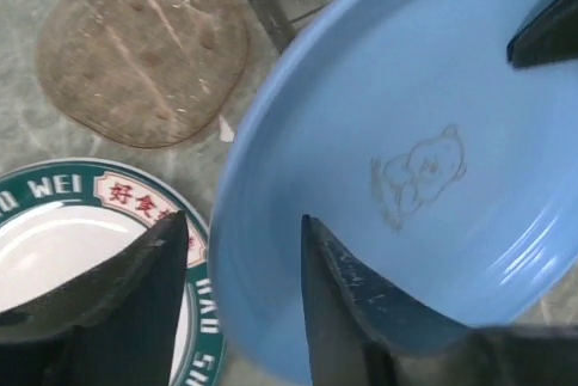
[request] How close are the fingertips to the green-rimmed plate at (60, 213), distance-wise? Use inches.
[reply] 9.0 inches
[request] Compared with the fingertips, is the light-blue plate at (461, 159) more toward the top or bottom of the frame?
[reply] top
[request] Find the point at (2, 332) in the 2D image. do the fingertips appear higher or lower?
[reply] higher
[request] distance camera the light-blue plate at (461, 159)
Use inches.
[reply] 8.4 inches
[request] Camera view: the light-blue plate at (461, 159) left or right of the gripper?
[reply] right
